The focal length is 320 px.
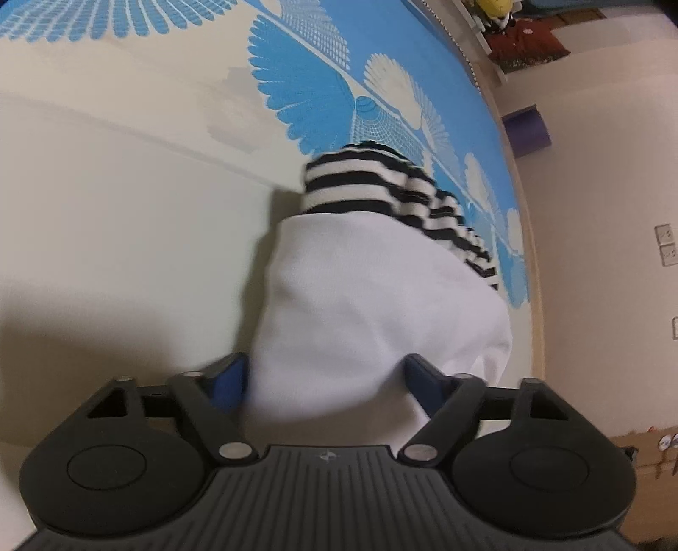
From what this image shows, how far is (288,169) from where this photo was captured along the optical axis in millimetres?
173

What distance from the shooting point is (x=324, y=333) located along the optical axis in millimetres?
120

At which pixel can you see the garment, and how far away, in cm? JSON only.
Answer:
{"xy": [373, 305], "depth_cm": 12.4}

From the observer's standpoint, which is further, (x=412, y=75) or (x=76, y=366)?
(x=412, y=75)

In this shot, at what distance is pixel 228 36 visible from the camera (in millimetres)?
155

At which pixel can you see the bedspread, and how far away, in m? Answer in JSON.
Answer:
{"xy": [127, 221], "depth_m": 0.101}

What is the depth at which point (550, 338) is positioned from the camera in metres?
1.019

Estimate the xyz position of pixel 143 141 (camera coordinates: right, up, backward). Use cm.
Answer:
(-8.1, 6.1, -10.8)

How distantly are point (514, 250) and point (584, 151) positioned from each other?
34.45 inches

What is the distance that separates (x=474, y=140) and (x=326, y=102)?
0.551m

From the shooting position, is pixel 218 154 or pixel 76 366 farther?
pixel 218 154

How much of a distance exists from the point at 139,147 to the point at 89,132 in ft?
0.082

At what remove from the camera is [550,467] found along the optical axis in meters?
0.046

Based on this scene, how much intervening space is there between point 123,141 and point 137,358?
0.291 feet

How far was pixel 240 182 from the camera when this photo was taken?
14.6 cm

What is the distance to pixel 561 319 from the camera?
100.1 cm

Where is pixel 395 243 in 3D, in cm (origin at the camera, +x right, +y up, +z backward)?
(2.7, 1.7, -13.2)

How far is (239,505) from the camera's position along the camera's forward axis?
0.043m
